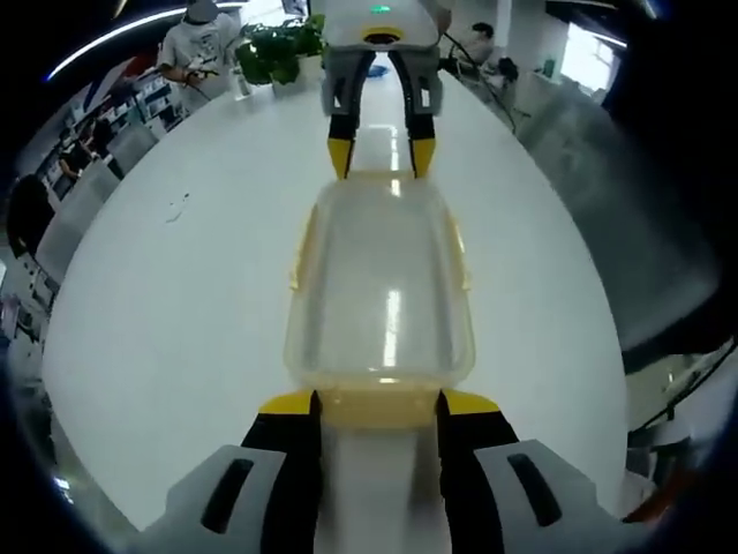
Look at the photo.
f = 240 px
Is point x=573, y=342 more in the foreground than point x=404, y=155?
yes
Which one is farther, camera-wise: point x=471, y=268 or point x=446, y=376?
point x=471, y=268
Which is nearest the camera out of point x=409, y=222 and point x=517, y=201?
point x=409, y=222
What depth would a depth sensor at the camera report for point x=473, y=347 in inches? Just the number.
6.6
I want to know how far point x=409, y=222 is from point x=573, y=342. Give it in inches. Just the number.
7.8
